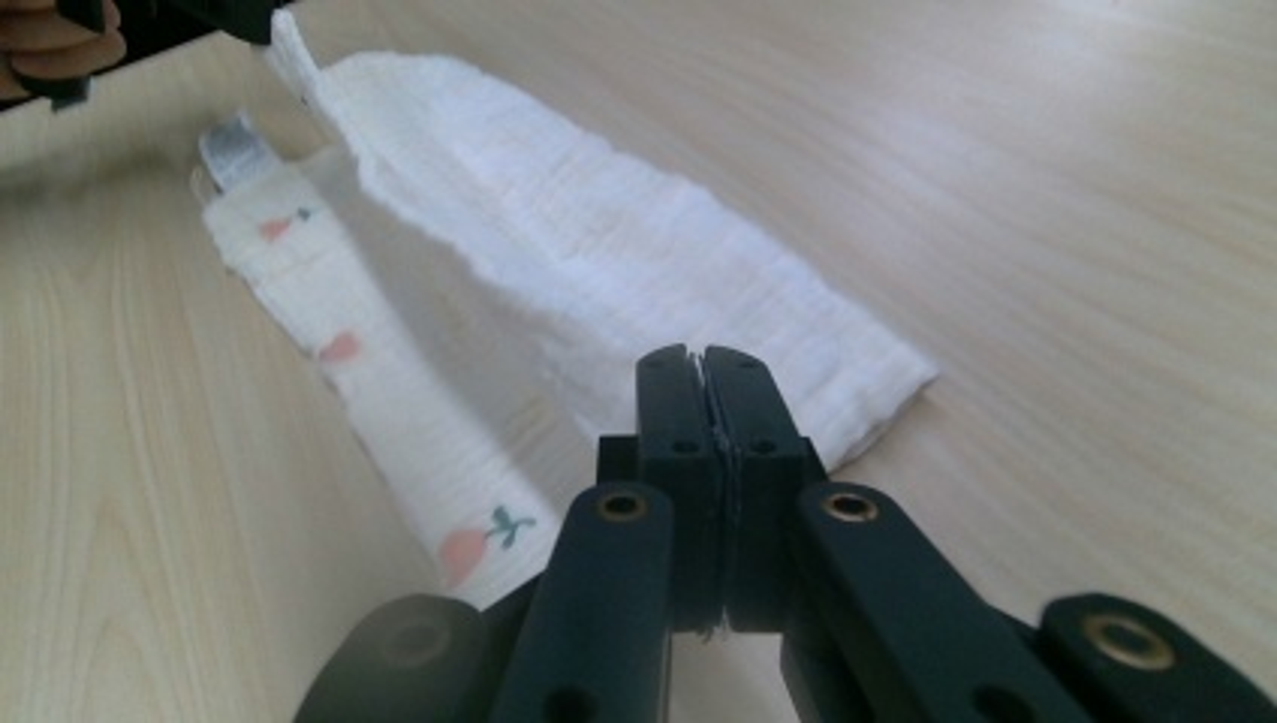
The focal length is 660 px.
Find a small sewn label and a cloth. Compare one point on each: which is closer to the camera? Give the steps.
Small sewn label: pixel (236, 152), depth ≈ 33.9 cm
Cloth: pixel (477, 293), depth ≈ 23.1 cm
Compare the depths: 23.1 < 33.9
Closer: cloth
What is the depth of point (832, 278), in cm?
21.8
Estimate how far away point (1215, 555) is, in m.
0.15
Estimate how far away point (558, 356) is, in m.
0.20
